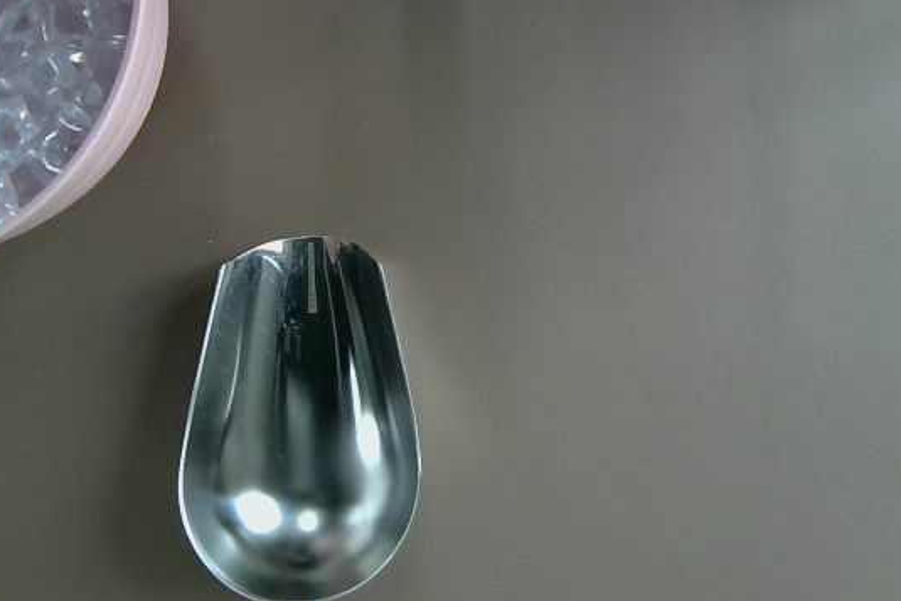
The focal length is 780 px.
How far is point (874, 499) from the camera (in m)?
0.337
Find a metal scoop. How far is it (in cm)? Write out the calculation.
Pixel: (298, 473)
Endpoints: (187, 422), (418, 460)
Size in pixels = sqrt((418 - 187)**2 + (460 - 422)**2) = 234 px
Real size ~ 9.6 cm
Depth = focal length * real size / size in pixels = 780 * 9.6 / 234 = 32.0 cm
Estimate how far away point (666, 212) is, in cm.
34.3
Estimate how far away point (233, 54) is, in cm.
35.2
